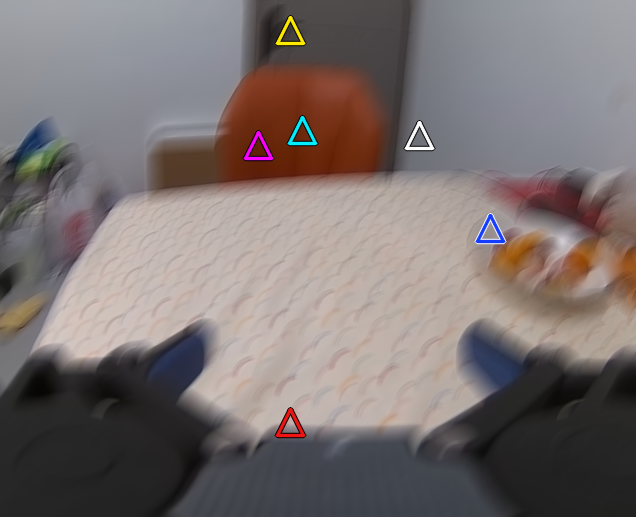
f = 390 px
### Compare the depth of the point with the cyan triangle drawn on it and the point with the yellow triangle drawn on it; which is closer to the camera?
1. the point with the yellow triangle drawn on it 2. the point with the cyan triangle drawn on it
2

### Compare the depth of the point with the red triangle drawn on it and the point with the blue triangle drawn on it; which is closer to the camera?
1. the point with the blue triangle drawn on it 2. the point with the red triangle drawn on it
2

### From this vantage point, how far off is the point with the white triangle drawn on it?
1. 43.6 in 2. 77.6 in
2

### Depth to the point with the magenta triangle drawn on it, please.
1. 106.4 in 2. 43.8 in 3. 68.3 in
2

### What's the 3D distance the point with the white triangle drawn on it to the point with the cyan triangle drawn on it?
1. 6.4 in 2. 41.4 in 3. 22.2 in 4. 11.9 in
2

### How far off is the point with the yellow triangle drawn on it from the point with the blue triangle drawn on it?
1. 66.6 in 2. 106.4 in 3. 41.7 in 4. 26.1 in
1

